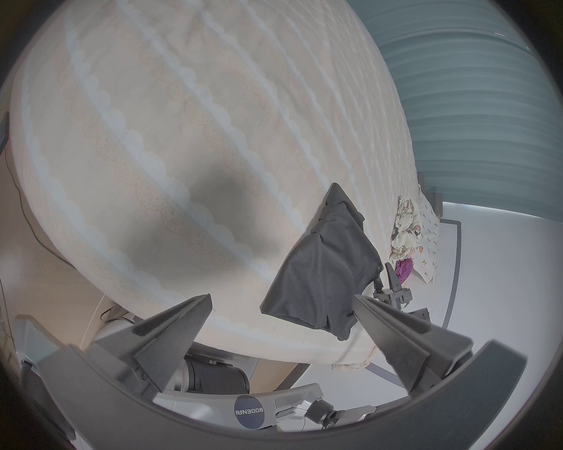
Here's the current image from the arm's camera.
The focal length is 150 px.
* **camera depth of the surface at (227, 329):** 150 mm
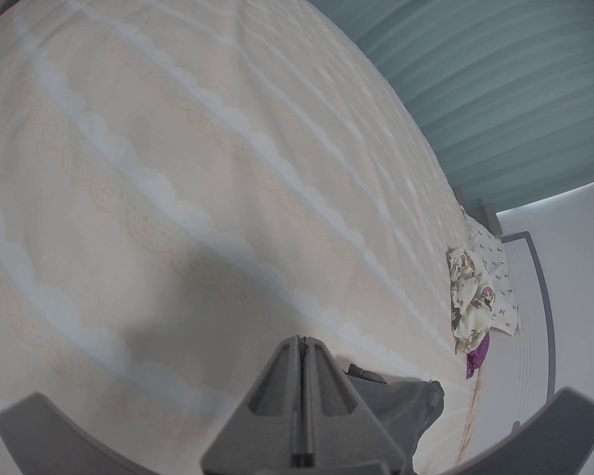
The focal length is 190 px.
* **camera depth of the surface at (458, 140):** 965 mm
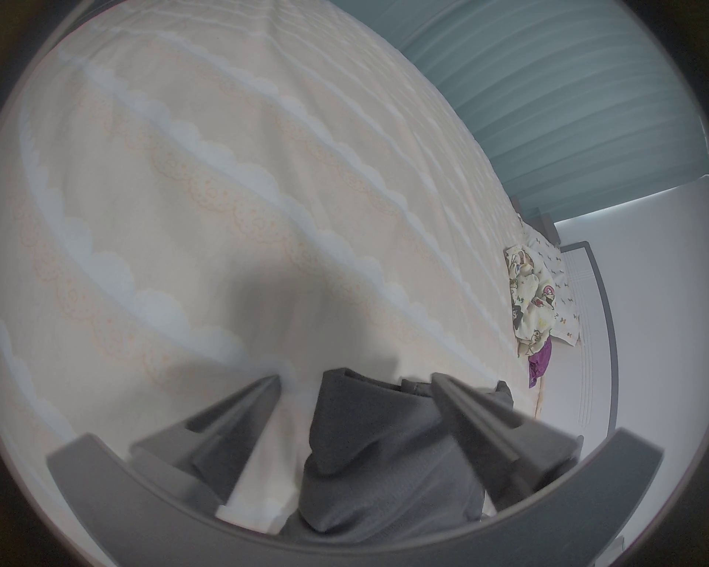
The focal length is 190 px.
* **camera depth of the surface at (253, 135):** 87 mm
